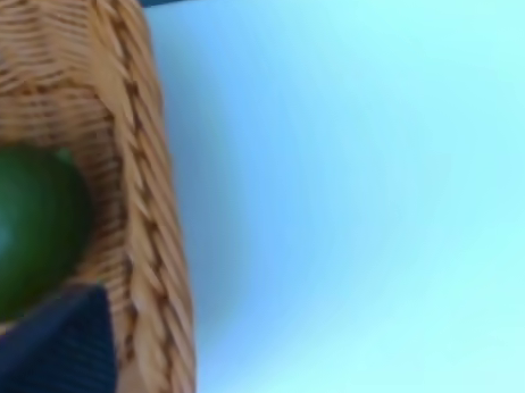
The along-axis distance from the fingertips to the whole avocado at (21, 227) works out to 136 mm.
Relative to the end effector, the whole avocado at (21, 227) falls on the left.
